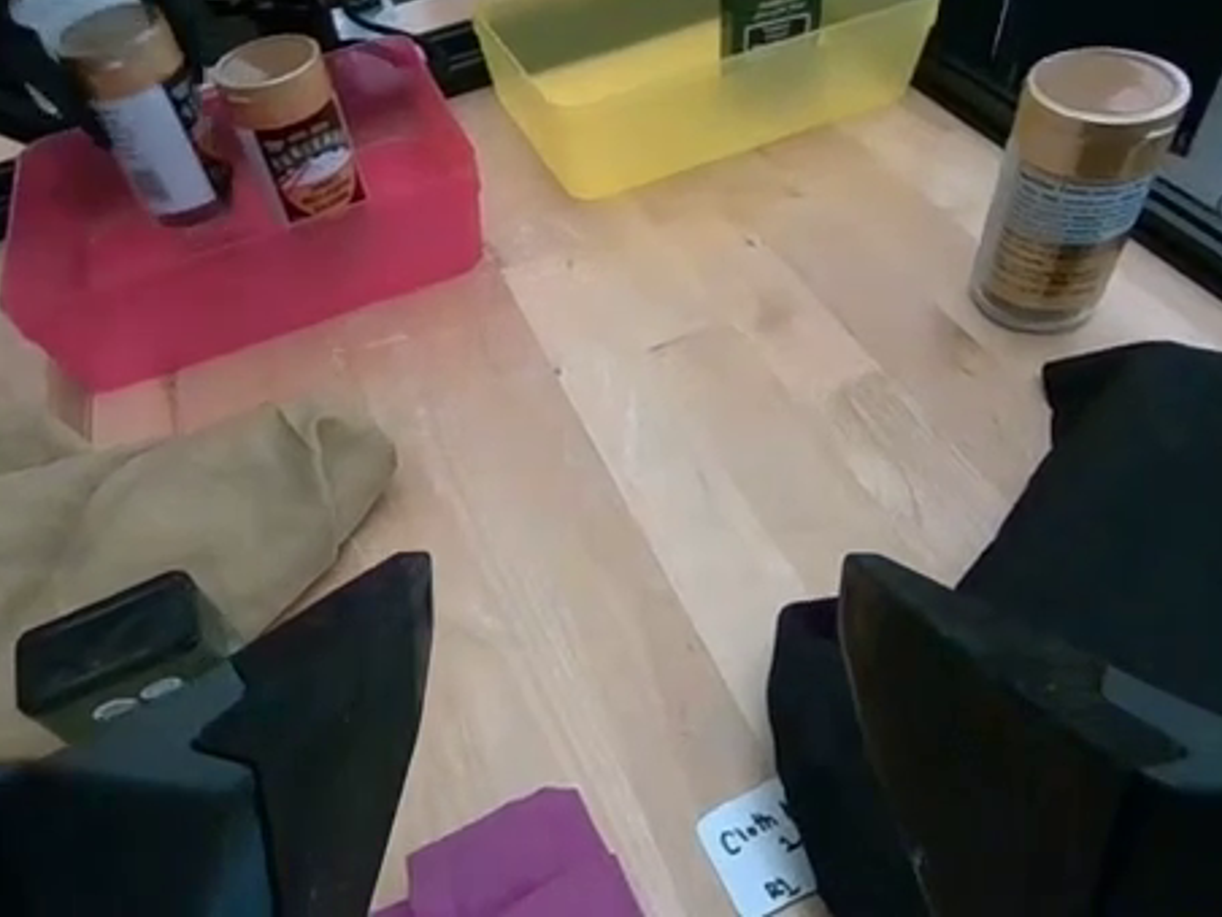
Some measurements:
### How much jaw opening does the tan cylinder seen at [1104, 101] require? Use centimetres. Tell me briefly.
Probably around 6.0 centimetres.

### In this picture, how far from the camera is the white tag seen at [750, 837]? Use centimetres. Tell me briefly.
It's roughly 28.7 centimetres from the lens.

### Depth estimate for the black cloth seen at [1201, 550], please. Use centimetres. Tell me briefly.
The black cloth seen at [1201, 550] sits about 29.0 centimetres away.

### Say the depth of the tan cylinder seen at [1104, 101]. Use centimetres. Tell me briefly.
About 34.5 centimetres from the camera.

